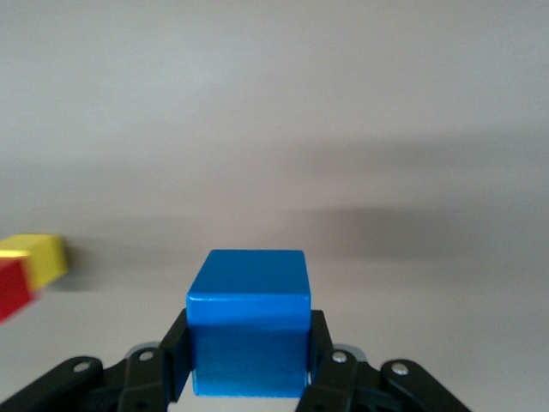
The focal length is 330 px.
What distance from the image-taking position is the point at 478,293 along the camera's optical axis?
0.354 metres

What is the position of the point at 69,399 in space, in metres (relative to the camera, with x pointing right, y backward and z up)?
(-0.060, -0.095, -0.056)

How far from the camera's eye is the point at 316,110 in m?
0.315

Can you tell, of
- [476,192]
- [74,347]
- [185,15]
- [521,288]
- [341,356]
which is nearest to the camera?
[341,356]

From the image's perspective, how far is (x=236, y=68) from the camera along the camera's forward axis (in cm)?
31.0

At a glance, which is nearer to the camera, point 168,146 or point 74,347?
point 168,146

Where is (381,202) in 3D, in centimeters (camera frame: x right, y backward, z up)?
(10.6, -33.5, 0.5)

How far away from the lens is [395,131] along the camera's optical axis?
314 mm

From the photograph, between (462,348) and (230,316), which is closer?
(230,316)

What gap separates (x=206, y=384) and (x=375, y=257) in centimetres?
25.3

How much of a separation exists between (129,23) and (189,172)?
148 millimetres

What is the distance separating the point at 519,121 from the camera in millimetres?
301

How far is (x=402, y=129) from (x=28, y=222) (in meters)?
0.421

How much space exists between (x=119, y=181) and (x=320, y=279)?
0.242m

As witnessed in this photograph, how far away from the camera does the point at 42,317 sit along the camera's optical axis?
1.373ft

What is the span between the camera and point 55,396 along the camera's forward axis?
0.095 m

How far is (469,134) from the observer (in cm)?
30.9

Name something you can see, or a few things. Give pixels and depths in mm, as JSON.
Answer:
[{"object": "blue block", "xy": [249, 331], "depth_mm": 135}]
